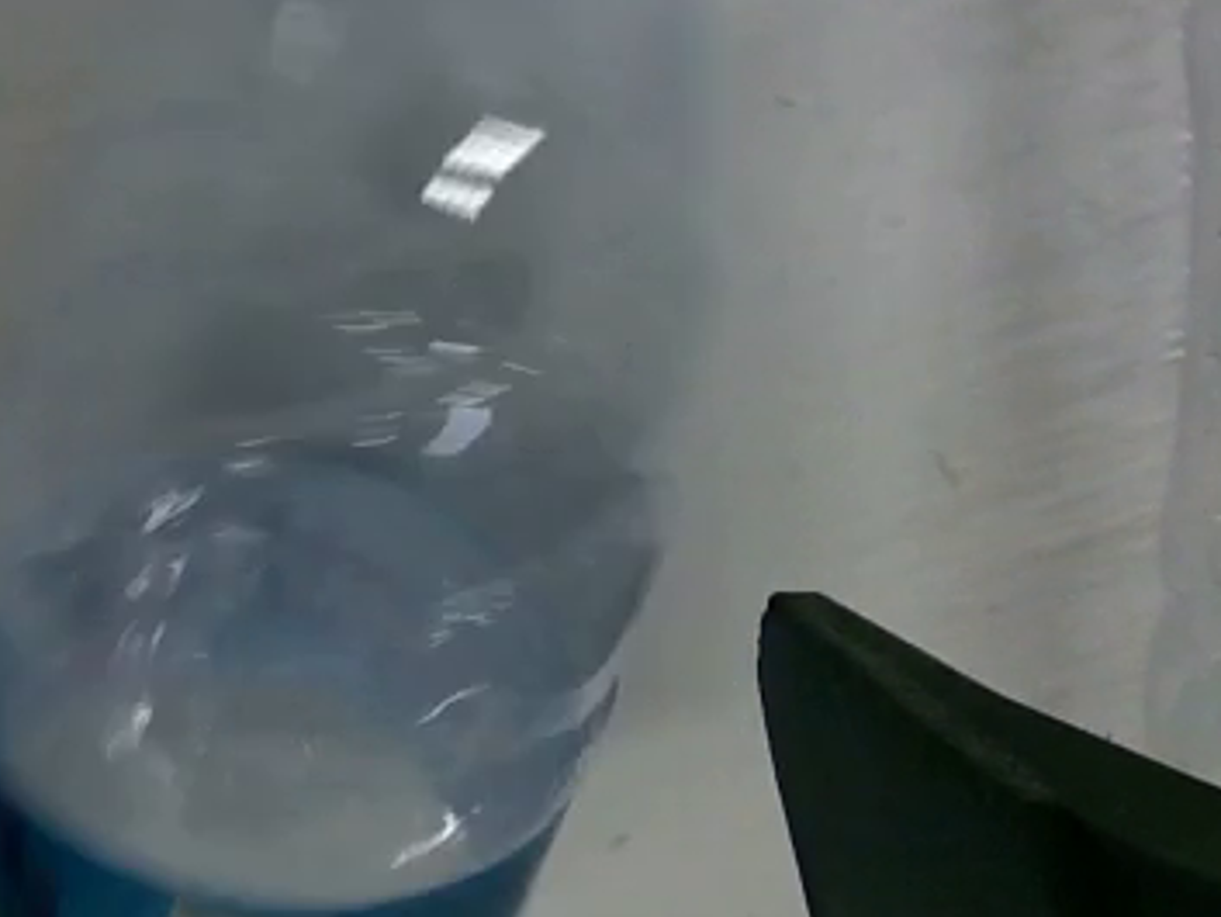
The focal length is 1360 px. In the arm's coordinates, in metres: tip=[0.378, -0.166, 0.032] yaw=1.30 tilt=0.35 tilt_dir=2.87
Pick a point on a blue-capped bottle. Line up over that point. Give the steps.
Blue-capped bottle: at (368, 278)
Spot straight below the gripper: (358, 594)
Error right in the picture ≈ 0.001 m
Error up in the picture ≈ 0.029 m
Picture right, in the arm's axes = (cos(yaw), sin(yaw)) = (cos(1.30), sin(1.30)) = (0.267, 0.964)
Picture up, in the arm's axes = (-sin(yaw), cos(yaw)) = (-0.964, 0.267)
Move = error right · picture right + error up · picture up = 0.001 · (0.267, 0.964) + 0.029 · (-0.964, 0.267) = (-0.028, 0.009) m
New position = tip + move = (0.378, -0.166) + (-0.028, 0.009) = (0.350, -0.157) m
Length of the move = √((-0.028)² + 0.009²) = 0.029 m
Lined up before the move (within 0.02 m)? 0.029 ≥ 0.02, so no
